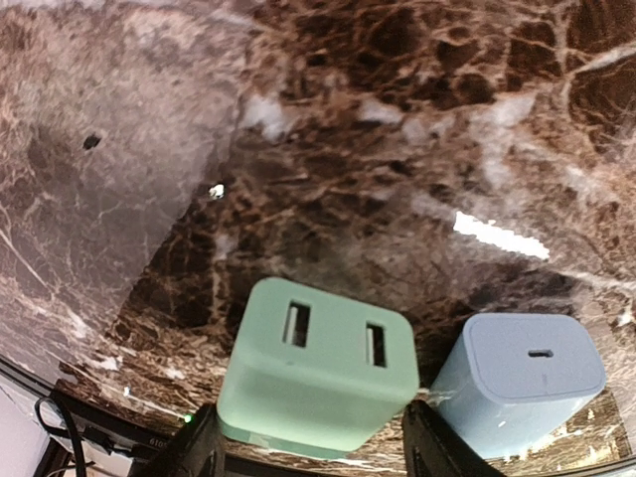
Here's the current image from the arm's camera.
Of the two upright gridlines in a rule-of-thirds overlay, which one, left or right, is closer to the pale blue plug at (x=517, y=384)? -> right
If the green plug at (x=316, y=368) and the pale blue plug at (x=517, y=384) were packed into a tray keeping their left-to-right order from the photo, which end would the green plug at (x=316, y=368) go in, right or left? -> left
